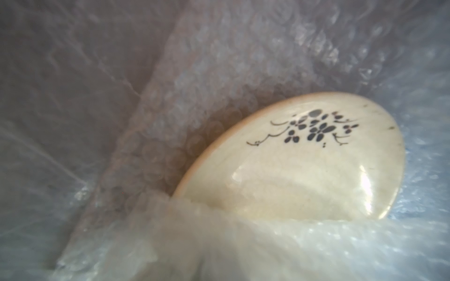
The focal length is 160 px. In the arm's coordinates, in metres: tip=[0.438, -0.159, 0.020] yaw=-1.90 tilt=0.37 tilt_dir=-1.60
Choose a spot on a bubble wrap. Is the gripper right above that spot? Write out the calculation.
Bubble wrap: at (249, 54)
Spot straight below the gripper: (216, 218)
Offset right in the image: about 0.017 m
Offset up in the image: about 0.089 m
Image right, in the arm's axes = (cos(yaw), sin(yaw)) = (cos(-1.90), sin(-1.90)) = (-0.323, -0.946)
Image up, in the arm's axes = (-sin(yaw), cos(yaw)) = (0.946, -0.323)
Move = offset right * image right + offset up * image up = 0.017 * (-0.323, -0.946) + 0.089 * (0.946, -0.323) = (0.079, -0.045) m
Target = tip + move = (0.438, -0.159) + (0.079, -0.045) = (0.517, -0.204) m
Distance to move = sqrt(0.079^2 + (-0.045)^2) = 0.091 m
Lined up (within 0.02 m)? 0.091 >= 0.02, so no
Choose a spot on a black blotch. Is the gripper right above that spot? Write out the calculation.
Black blotch: at (314, 113)
Spot straight below the gripper: (216, 218)
Offset right in the image: about 0.059 m
Offset up in the image: about 0.060 m
Image right, in the arm's axes = (cos(yaw), sin(yaw)) = (cos(-1.90), sin(-1.90)) = (-0.323, -0.946)
Image up, in the arm's axes = (-sin(yaw), cos(yaw)) = (0.946, -0.323)
Move = offset right * image right + offset up * image up = 0.059 * (-0.323, -0.946) + 0.060 * (0.946, -0.323) = (0.038, -0.075) m
Target = tip + move = (0.438, -0.159) + (0.038, -0.075) = (0.476, -0.234) m
Distance to move = sqrt(0.038^2 + (-0.075)^2) = 0.084 m
Lined up (within 0.02 m)? 0.084 >= 0.02, so no
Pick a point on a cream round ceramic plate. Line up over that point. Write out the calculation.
Cream round ceramic plate: at (310, 160)
Spot straight below the gripper: (216, 218)
Offset right in the image: about 0.070 m
Offset up in the image: about 0.027 m
Image right, in the arm's axes = (cos(yaw), sin(yaw)) = (cos(-1.90), sin(-1.90)) = (-0.323, -0.946)
Image up, in the arm's axes = (-sin(yaw), cos(yaw)) = (0.946, -0.323)
Move = offset right * image right + offset up * image up = 0.070 * (-0.323, -0.946) + 0.027 * (0.946, -0.323) = (0.003, -0.075) m
Target = tip + move = (0.438, -0.159) + (0.003, -0.075) = (0.441, -0.234) m
Distance to move = sqrt(0.003^2 + (-0.075)^2) = 0.075 m
Already lined up (within 0.02 m)? 0.075 >= 0.02, so no
